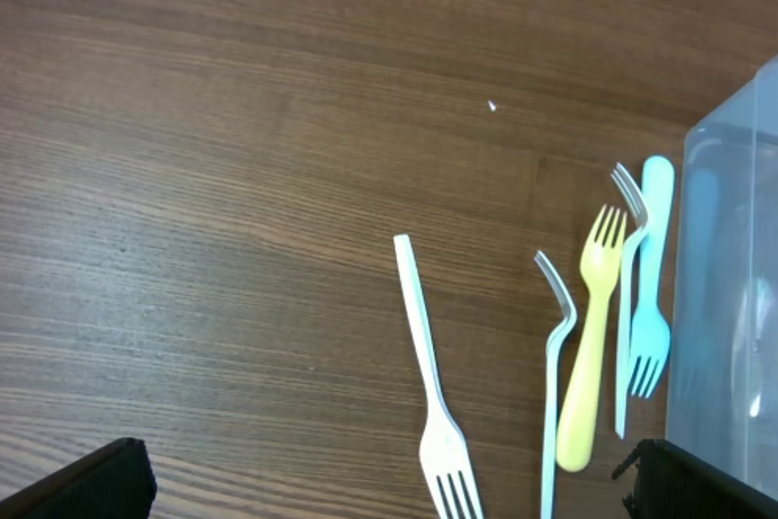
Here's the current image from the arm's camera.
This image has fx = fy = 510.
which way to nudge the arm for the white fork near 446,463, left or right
Right.
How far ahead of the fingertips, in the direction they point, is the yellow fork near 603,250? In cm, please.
Roughly 22.3 centimeters.
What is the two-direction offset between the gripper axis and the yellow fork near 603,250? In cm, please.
Right 12.9 centimeters / down 4.8 centimeters.
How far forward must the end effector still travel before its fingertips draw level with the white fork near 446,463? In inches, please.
Roughly 5.3 inches.
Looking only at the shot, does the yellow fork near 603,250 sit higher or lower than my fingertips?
Higher.
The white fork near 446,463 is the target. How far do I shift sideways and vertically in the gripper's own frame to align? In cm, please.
Right 2.8 centimeters / down 13.8 centimeters.
